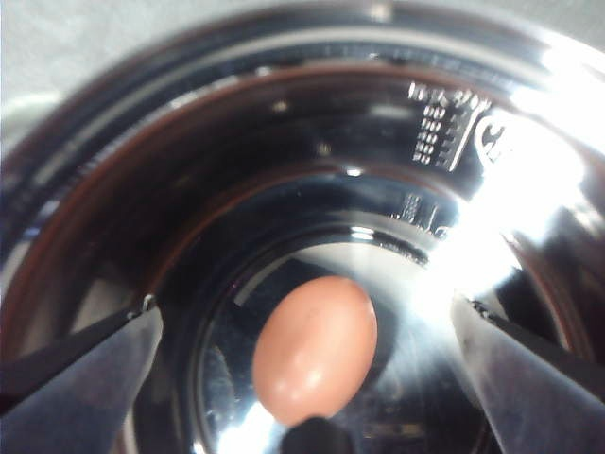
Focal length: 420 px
- If we only count the gripper's forward direction, how far is the egg from the fingertips? Give it in inches.
- 0.3in
- Could you tell me the side and height adjustment to line the gripper up with the egg? Give it in inches.
- right 0.1in, down 0.8in
